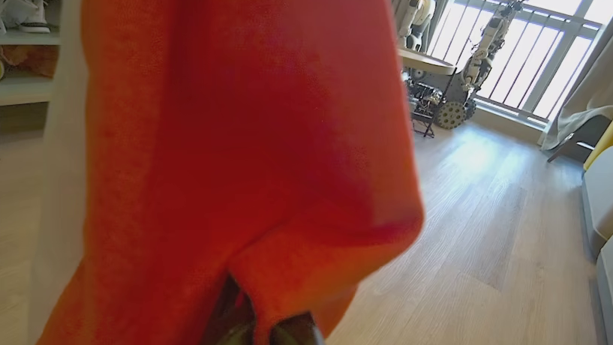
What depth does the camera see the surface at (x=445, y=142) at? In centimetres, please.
Around 273.4 cm.
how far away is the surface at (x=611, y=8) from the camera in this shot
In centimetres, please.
333.8 cm or so.
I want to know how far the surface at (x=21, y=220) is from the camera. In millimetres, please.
About 833 mm.
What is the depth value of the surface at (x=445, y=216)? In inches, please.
Close to 62.5 in.
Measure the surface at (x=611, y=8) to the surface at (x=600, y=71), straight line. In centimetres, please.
I'd say 57.6 cm.
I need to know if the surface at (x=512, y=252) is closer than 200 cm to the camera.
Yes
